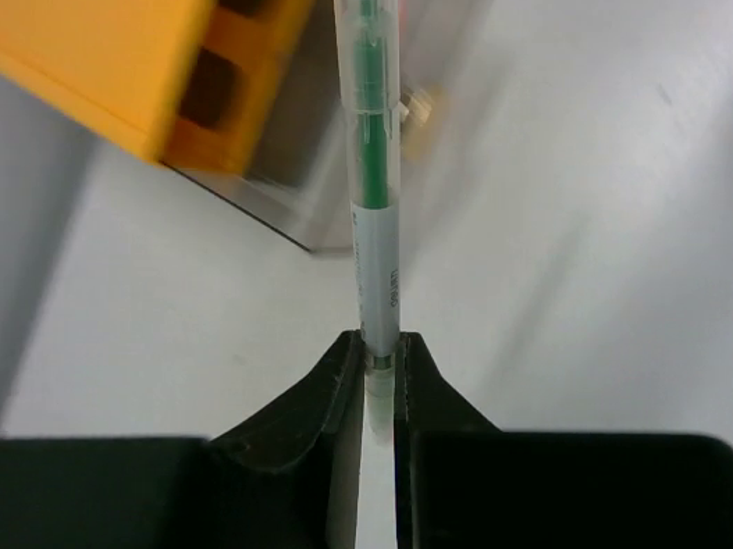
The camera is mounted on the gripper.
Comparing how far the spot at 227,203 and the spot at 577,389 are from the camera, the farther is the spot at 227,203.
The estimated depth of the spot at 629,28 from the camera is 0.33 meters.
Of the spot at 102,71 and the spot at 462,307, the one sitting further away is the spot at 462,307.
